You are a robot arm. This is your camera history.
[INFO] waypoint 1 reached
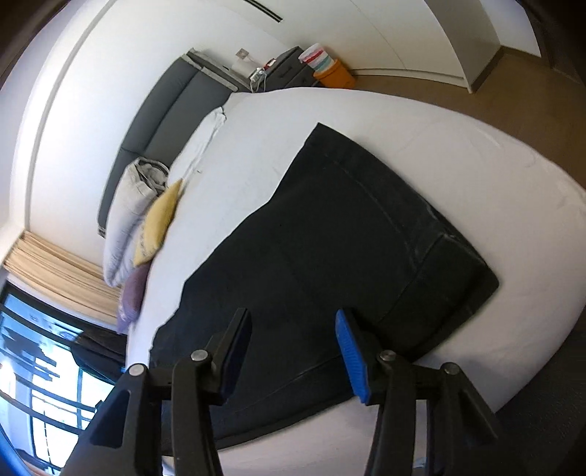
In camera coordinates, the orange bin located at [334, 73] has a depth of 1.18 m.
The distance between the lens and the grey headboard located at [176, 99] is 1.37 m.
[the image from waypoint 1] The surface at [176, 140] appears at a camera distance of 1.55 m.
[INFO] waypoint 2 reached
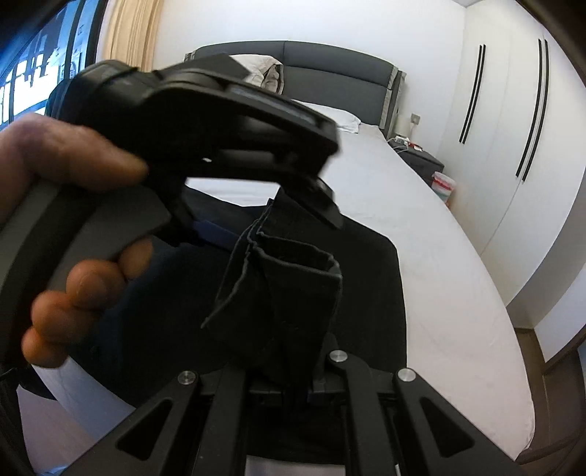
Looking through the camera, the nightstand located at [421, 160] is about 1.46 m away.
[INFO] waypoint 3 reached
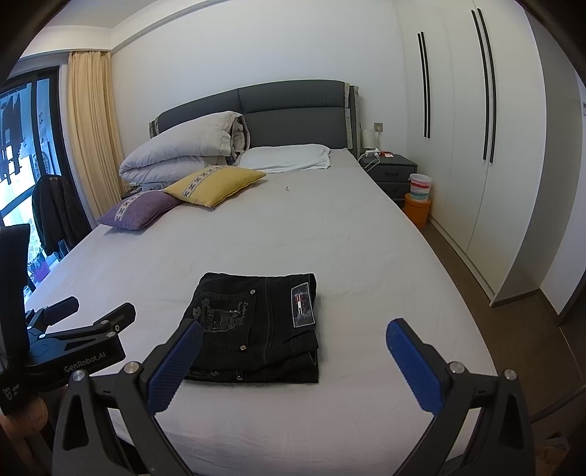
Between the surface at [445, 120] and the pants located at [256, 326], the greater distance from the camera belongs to the surface at [445, 120].
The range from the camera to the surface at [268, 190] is 1.13 m.
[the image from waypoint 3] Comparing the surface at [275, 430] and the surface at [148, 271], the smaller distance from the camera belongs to the surface at [275, 430].
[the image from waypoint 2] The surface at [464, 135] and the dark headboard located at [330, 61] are 1.24 m apart.
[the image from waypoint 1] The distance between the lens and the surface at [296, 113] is 0.42 m.
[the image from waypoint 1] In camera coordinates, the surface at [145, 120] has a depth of 1.39 m.
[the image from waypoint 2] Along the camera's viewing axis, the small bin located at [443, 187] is 1.33 m out.
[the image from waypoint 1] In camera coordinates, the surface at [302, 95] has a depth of 0.45 m.
